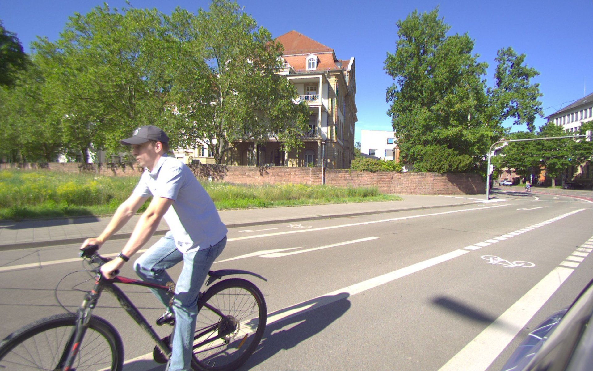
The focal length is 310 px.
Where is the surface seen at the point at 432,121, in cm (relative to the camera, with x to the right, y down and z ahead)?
(1783, -739, 3915)

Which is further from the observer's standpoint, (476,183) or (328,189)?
(476,183)

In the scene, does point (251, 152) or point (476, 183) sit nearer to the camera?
point (476, 183)

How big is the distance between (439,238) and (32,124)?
143ft

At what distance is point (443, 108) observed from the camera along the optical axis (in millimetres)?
32332

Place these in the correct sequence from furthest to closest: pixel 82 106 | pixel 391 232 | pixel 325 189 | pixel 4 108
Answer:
pixel 4 108 > pixel 82 106 > pixel 325 189 > pixel 391 232

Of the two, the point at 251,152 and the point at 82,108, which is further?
the point at 251,152

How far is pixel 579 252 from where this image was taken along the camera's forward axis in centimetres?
682

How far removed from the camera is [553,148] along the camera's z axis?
72045 millimetres

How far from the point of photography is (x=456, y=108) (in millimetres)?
31502

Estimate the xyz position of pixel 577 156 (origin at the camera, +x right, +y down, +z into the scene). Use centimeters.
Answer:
(5704, -487, 6143)

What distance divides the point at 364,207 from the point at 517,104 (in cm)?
2529

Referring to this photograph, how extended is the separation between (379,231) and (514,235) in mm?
3894

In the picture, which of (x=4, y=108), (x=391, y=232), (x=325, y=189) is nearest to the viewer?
(x=391, y=232)

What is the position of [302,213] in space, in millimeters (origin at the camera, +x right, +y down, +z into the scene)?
(395, 1259, 12645)

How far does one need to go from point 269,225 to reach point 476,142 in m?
32.9

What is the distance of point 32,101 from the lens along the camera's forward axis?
34898 millimetres

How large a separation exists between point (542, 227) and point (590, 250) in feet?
13.3

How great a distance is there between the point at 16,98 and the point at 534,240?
4403 centimetres

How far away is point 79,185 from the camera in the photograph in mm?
11673

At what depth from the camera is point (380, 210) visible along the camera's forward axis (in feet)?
50.1

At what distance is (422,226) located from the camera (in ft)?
34.8

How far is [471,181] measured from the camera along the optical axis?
1368 inches
